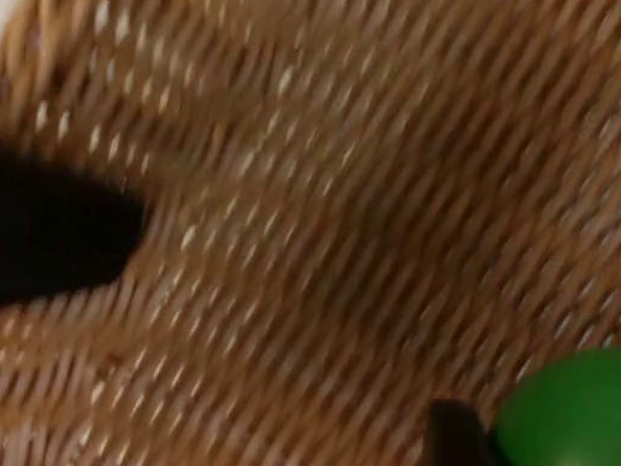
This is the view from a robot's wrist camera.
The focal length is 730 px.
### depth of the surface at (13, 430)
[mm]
171 millimetres.

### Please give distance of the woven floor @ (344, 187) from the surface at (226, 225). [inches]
1.1 inches.

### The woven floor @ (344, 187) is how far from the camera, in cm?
16.8 centimetres.

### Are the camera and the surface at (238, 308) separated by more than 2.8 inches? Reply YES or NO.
YES.

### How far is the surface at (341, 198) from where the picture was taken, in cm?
16.8 centimetres.

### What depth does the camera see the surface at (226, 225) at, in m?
0.172 metres.

